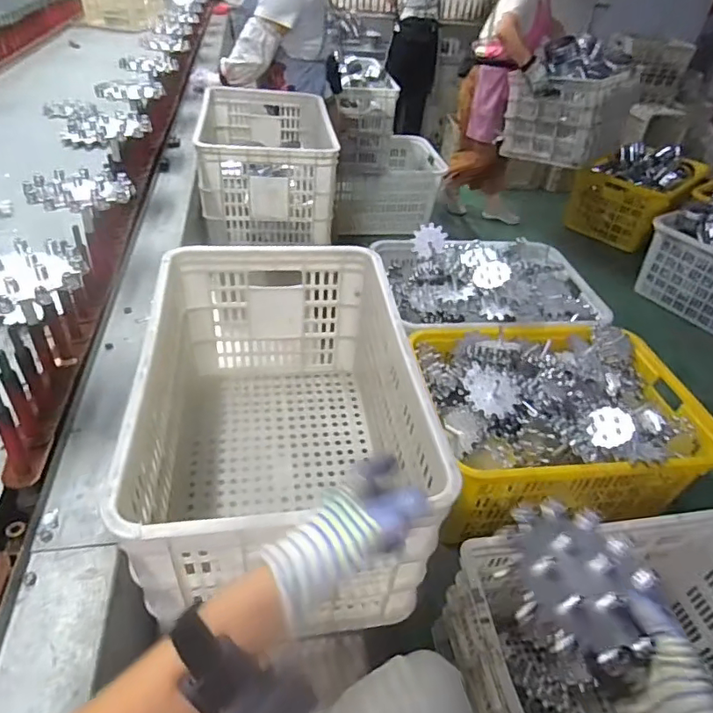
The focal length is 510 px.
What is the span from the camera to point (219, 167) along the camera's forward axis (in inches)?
47.10

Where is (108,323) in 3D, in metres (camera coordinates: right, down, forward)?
(-0.401, -0.053, 0.828)

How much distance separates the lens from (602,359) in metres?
1.491

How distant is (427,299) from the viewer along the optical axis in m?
1.711

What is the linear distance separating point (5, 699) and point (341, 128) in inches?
83.53

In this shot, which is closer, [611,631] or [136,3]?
[611,631]

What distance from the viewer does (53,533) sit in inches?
21.96

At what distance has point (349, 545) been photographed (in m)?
0.345

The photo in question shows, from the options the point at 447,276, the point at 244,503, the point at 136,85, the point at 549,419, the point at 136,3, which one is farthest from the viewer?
the point at 136,3

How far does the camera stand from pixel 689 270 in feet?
6.857

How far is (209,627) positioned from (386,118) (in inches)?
90.11

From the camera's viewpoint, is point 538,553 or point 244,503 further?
point 244,503

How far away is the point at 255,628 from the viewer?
323mm

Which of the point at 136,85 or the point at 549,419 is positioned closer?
the point at 136,85

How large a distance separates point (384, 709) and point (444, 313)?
1.271 metres

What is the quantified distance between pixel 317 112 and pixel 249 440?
110.2cm

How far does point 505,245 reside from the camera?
1.837 meters

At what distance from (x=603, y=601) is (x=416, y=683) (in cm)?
24.4

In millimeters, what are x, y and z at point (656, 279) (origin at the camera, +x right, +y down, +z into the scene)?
(1326, -340, 2263)

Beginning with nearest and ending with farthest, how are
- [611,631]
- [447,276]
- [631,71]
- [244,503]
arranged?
1. [611,631]
2. [244,503]
3. [447,276]
4. [631,71]

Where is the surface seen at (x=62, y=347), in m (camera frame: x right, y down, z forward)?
(-0.415, -0.013, 0.724)

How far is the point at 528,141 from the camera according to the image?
2.307 metres

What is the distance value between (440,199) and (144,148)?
1805 mm
